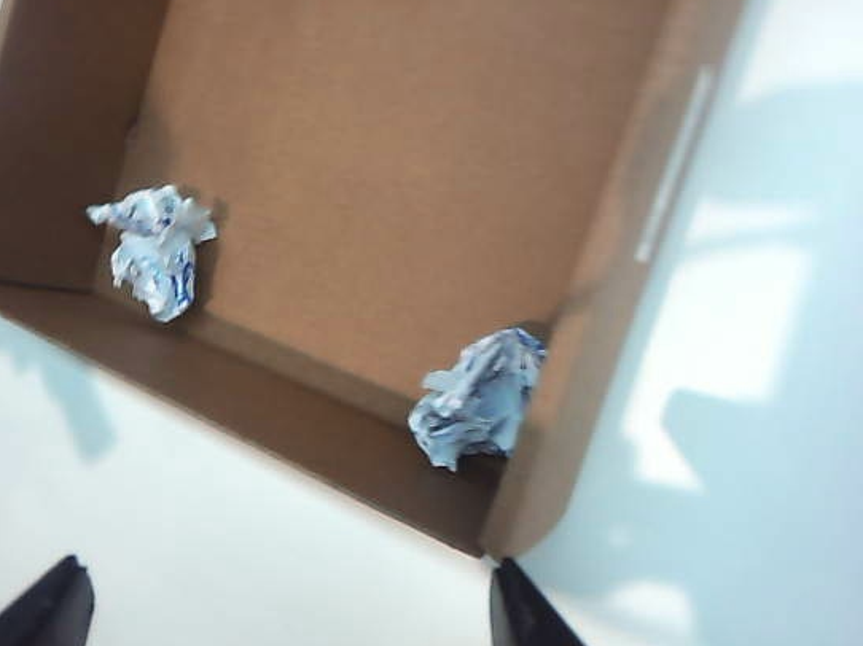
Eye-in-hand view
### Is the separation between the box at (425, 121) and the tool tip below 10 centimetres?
No

